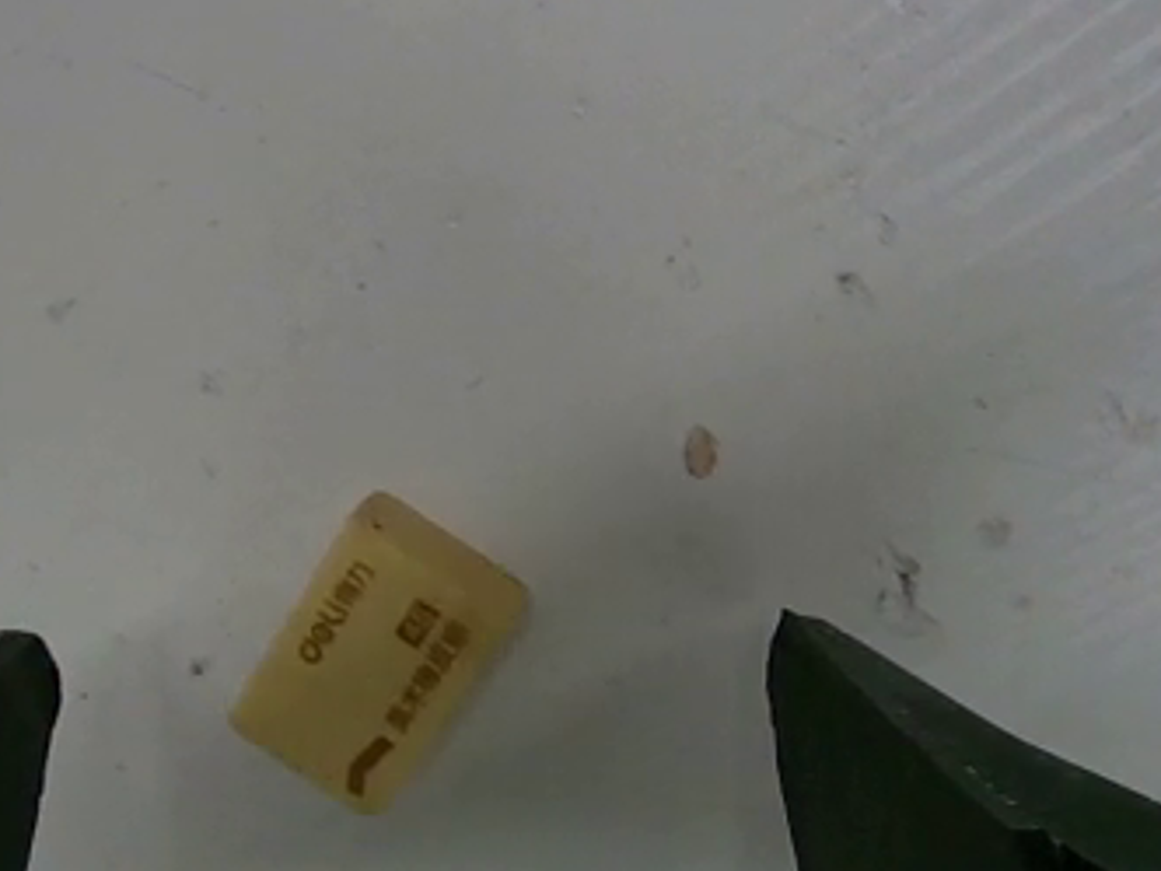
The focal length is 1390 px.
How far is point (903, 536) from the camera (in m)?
0.15
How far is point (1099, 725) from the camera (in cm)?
15.3
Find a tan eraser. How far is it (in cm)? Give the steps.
Location: (400, 620)
Endpoints: (304, 770), (454, 539)
Size in pixels = √((454 − 304)² + (770 − 539)²) = 275 px
Actual size ≈ 3.3 cm
Depth = focal length × actual size ÷ size in pixels = 1390 × 3.3 ÷ 275 = 16.7 cm
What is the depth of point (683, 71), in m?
0.14
